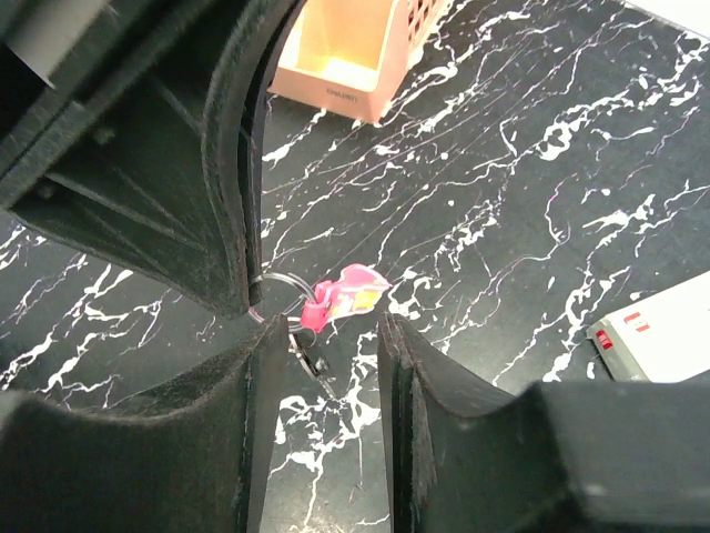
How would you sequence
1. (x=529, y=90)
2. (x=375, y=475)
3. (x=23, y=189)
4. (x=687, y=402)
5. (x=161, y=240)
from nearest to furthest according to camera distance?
(x=687, y=402) < (x=23, y=189) < (x=161, y=240) < (x=375, y=475) < (x=529, y=90)

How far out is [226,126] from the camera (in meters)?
0.100

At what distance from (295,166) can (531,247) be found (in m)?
0.219

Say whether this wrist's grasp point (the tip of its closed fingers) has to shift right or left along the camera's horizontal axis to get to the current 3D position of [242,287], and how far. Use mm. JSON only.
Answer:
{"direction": "left", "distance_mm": 31}

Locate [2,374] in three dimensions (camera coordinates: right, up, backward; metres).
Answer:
(-0.295, -0.087, -0.360)

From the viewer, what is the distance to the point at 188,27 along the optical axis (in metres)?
0.081

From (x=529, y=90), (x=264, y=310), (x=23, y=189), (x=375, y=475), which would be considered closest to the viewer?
(x=23, y=189)

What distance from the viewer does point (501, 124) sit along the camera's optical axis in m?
0.393

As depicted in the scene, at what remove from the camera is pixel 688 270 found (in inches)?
12.70

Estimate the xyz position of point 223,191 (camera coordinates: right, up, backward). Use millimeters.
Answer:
(-35, 21, -115)

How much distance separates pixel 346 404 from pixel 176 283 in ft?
0.653

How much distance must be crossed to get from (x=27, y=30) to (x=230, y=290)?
0.089m

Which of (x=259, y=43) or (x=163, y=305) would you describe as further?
(x=163, y=305)

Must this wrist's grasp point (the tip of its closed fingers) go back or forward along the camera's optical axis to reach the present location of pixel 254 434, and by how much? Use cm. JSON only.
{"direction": "back", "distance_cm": 5.7}

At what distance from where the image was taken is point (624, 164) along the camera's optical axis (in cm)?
36.3

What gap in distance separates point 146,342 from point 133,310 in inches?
1.31

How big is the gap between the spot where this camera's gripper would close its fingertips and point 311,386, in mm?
190

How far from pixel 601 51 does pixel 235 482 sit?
0.489 meters

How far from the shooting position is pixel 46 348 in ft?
1.197

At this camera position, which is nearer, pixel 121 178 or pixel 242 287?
pixel 121 178

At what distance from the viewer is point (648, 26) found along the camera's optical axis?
0.417 metres

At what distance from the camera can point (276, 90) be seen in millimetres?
435

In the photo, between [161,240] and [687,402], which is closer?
[687,402]

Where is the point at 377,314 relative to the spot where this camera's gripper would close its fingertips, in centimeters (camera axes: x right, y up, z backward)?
(2.5, -1.7, -19.0)

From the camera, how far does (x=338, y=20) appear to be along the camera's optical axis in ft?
1.295

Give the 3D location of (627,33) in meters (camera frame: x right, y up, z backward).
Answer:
(0.262, 0.228, -0.417)

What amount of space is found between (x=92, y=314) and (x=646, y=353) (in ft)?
1.379
